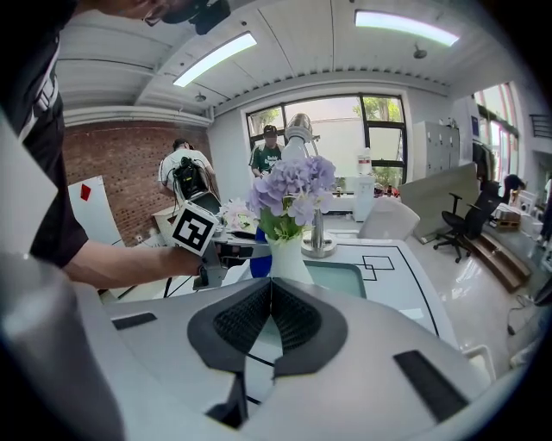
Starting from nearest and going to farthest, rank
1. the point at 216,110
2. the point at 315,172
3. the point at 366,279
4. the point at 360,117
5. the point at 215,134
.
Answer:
the point at 315,172
the point at 366,279
the point at 360,117
the point at 216,110
the point at 215,134

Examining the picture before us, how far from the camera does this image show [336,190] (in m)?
2.832

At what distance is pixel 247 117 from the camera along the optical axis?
273.4 cm

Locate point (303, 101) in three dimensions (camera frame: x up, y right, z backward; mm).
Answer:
(2525, 623, -2265)

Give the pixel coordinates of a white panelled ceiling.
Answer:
(319, 52)

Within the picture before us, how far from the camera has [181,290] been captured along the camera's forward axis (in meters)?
0.337

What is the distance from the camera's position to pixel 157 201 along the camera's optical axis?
2.006 m

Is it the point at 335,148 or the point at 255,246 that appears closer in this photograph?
the point at 255,246

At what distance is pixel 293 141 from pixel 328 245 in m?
0.365

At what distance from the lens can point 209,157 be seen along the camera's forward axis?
124.41 inches

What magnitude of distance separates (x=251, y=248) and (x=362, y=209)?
2.545 m

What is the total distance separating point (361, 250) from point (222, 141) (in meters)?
3.644

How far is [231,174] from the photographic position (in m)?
3.210

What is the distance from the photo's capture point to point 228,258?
0.229 meters

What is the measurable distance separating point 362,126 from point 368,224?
2.524 m

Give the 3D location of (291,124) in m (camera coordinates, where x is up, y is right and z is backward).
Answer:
(0.194, 0.036, -0.240)

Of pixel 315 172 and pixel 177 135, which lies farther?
pixel 177 135

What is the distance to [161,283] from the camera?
1.318 meters
